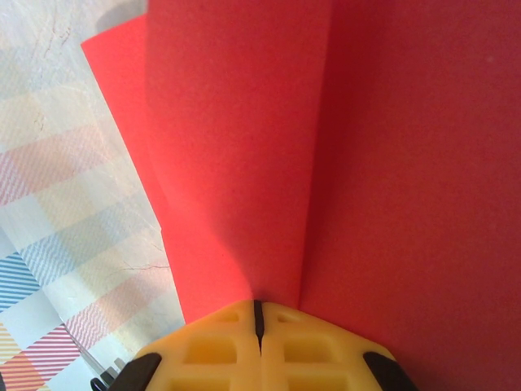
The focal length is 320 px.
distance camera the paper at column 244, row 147 Looks like 6.5 centimeters.
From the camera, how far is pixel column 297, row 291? It's roughly 7.6 centimeters from the lens.
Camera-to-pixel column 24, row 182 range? 23.9 centimeters or so.
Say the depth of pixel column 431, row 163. Pixel column 431, row 163 sits about 4.5 centimeters away.
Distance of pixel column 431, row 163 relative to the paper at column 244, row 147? Approximately 3.4 centimeters.
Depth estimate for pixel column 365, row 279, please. Somewhere near 6.0 centimeters.
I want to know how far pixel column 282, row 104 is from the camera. Roughly 5.5 centimeters.
